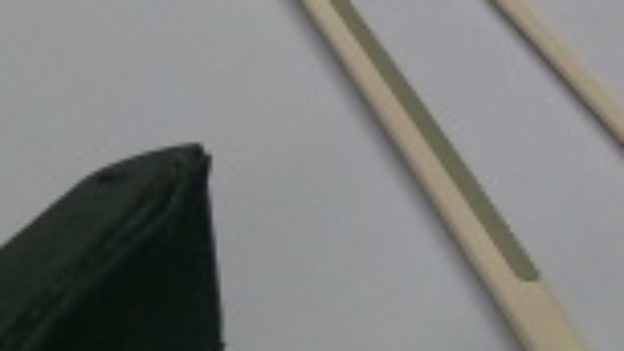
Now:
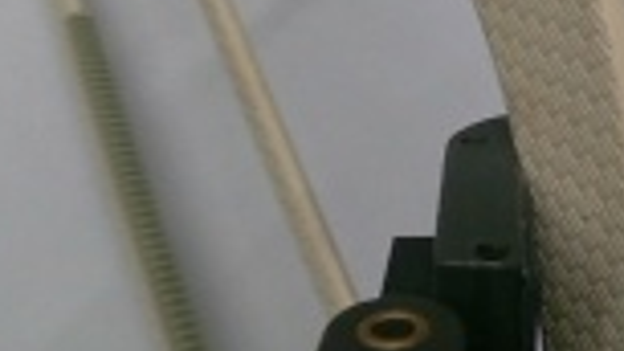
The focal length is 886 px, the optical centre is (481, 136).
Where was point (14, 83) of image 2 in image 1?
out of view
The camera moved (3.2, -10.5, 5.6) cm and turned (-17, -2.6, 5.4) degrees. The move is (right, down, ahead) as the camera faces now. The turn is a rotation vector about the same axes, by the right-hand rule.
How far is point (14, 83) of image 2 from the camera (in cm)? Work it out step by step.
In image 1: out of view, so can't triangulate
Depth by eye ≈ 19.9 cm
